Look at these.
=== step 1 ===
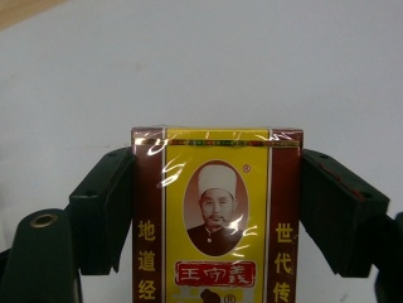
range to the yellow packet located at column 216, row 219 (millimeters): 87
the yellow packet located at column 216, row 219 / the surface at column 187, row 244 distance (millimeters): 13
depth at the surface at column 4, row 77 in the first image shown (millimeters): 225
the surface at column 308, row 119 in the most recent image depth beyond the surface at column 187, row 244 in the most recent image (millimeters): 99
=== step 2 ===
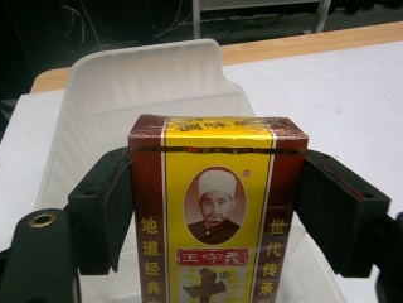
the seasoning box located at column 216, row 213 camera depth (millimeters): 91
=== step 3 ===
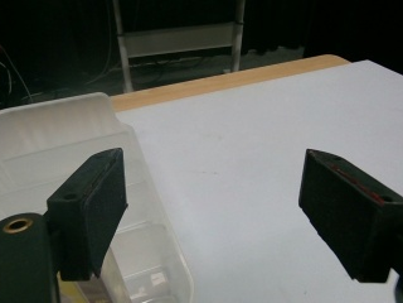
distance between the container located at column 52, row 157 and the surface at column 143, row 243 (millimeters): 130
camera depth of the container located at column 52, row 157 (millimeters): 271
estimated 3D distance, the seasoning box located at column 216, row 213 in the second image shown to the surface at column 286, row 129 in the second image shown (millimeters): 36
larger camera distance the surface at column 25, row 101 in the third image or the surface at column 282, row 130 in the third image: surface at column 25, row 101 in the third image
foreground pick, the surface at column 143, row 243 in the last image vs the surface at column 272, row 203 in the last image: surface at column 143, row 243 in the last image
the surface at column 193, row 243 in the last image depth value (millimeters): 264
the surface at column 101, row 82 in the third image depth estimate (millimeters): 1804
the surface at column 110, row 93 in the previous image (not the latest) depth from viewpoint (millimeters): 249
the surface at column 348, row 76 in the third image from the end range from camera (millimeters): 199
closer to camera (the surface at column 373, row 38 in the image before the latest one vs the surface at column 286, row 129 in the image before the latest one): surface at column 286, row 129 in the image before the latest one
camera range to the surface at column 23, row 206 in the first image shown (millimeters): 174
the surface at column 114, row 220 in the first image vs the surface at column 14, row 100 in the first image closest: surface at column 114, row 220 in the first image
